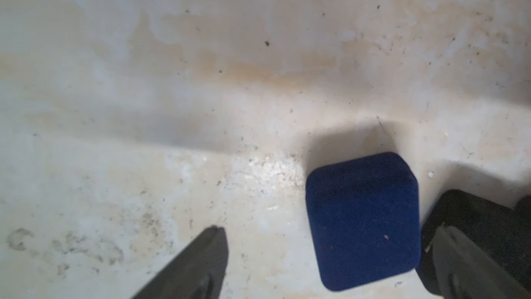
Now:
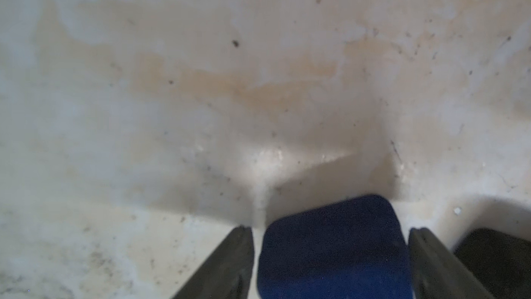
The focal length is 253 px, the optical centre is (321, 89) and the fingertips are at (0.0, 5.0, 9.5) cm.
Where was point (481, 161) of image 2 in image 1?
[444, 132]
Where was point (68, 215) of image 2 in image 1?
[131, 179]
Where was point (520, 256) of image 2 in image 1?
[478, 204]
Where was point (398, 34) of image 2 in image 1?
[377, 36]
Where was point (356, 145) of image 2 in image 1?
[351, 119]
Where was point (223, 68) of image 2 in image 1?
[257, 61]
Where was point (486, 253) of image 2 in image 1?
[454, 206]
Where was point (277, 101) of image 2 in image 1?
[294, 85]
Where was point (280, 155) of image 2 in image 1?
[295, 128]
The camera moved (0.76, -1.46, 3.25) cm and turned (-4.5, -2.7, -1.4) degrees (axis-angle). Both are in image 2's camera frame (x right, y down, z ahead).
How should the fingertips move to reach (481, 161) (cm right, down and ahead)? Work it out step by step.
Match in image 1: (444, 132)
Lens distortion: small
Without the rotation = (444, 132) rotated by (4.5, 2.7, 1.4) degrees = (457, 116)
Shift in y = 116 - 161 = -45 px
Pixels from centre = 116 - 89 = 27 px
Depth = (focal length × move down - pixels from centre × move ahead) / shift = (253 × (-1.46) - 27 × 3.25) / (-45) = (-369.38 - 87.75) / (-45) = -457.13 / (-45) = 10.2 cm
Right of the camera ≈ 6.4 cm
Down from the camera ≈ 2.7 cm
From the fingertips = (right, down, depth) - fingertips = (6.4, 2.7, 10.2) - (0.0, 5.0, 9.5) = (6.4, -2.3, 0.7) cm
Would the fingertips close on that exact spot? no
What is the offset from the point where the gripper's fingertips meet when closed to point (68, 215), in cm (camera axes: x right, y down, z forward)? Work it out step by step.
Match in image 1: (131, 179)
Lens distortion: small
Without the rotation = (131, 179) rotated by (4.5, 2.7, 1.4) degrees = (151, 150)
Shift in x = 151 - 68 = 83 px
Pixels from centre = 151 - 321 = -170 px
Depth = (focal length × move right - pixels from centre × move ahead) / shift = (253 × 0.76 - (-170) × 3.25) / 83 = (192.28 - (-552.5)) / 83 = 744.78 / 83 = 9.0 cm
Right of the camera ≈ -9.0 cm
Down from the camera ≈ 4.2 cm
From the fingertips = (right, down, depth) - fingertips = (-9.0, 4.2, 9.0) - (0.0, 5.0, 9.5) = (-9.0, -0.8, -0.5) cm
Would the fingertips close on that exact spot? no
